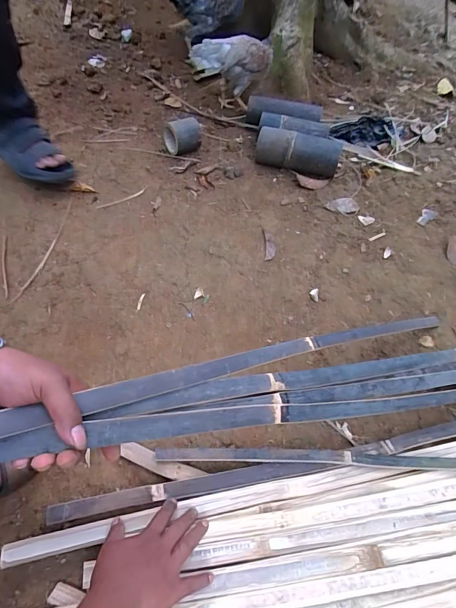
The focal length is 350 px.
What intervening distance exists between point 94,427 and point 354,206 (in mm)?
937

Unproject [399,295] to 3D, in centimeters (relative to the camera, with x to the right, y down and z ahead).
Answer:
(40.5, -1.9, 83.8)

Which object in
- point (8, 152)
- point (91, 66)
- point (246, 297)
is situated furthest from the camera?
point (91, 66)

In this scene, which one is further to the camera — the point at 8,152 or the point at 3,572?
the point at 8,152

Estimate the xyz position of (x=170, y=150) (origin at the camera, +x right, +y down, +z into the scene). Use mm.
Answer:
(-184, -487, 1125)

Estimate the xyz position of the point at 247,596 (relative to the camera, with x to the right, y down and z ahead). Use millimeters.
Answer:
(27, 400, 484)

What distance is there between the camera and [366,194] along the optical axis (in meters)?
1.061

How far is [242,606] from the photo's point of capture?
47.9 centimetres

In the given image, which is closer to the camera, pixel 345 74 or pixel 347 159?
pixel 347 159

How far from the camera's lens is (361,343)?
76.5 centimetres

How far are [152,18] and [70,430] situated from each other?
6.691ft

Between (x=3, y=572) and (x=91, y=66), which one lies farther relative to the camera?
(x=91, y=66)

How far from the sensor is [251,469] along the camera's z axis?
0.591m

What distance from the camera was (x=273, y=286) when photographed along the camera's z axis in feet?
2.739

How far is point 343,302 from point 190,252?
1.268 feet

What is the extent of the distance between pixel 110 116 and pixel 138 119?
0.339 feet

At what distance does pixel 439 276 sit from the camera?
877mm

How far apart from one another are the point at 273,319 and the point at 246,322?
61mm

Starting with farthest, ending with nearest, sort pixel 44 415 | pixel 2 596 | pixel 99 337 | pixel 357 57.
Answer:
1. pixel 357 57
2. pixel 99 337
3. pixel 2 596
4. pixel 44 415

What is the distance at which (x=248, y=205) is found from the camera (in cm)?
101.5

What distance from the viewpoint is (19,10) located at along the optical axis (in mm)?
1633

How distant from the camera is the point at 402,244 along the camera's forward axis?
0.940 m

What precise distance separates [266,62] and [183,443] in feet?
3.892
